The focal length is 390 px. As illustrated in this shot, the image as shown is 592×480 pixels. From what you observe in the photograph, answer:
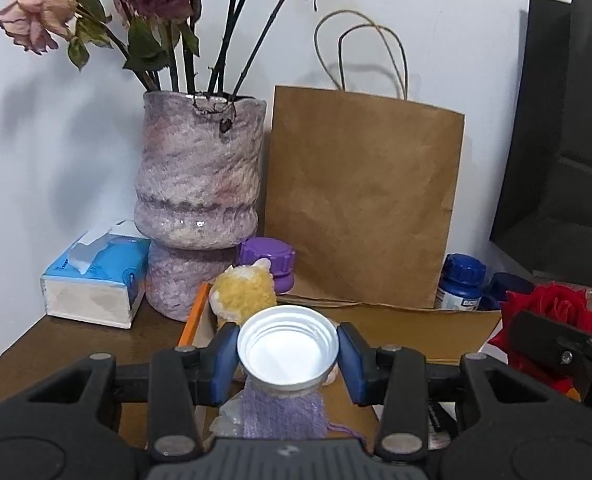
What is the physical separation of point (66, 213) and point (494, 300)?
59.8 centimetres

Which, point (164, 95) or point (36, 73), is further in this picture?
point (36, 73)

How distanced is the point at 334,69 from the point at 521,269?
35.2 centimetres

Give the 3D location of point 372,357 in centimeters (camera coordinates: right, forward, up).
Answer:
(2.3, 11.2, -3.6)

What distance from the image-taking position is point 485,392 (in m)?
0.075

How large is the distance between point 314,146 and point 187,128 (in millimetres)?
129

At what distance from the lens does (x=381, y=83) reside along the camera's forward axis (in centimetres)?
41.1

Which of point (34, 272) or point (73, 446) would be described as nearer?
point (73, 446)

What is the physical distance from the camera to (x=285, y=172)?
1.318 ft

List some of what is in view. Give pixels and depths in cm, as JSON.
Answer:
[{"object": "tissue box", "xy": [94, 279], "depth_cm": 34.7}, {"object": "brown table", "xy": [32, 357], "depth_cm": 29.3}, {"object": "small white cup", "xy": [285, 360], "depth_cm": 13.2}, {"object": "brown paper bag", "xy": [365, 196], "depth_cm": 38.1}, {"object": "rose", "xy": [551, 305], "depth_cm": 14.3}, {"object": "orange-edged box", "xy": [194, 321], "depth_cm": 28.4}]

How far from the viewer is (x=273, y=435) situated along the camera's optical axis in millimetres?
211

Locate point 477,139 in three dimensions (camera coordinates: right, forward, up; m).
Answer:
(0.220, 0.420, 0.120)

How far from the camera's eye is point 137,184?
0.361 meters

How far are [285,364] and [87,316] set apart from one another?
1.034ft

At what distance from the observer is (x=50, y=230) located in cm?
51.3

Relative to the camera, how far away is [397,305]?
40.5 centimetres

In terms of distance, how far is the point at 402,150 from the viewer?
1.191ft

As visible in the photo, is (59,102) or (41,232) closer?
(59,102)
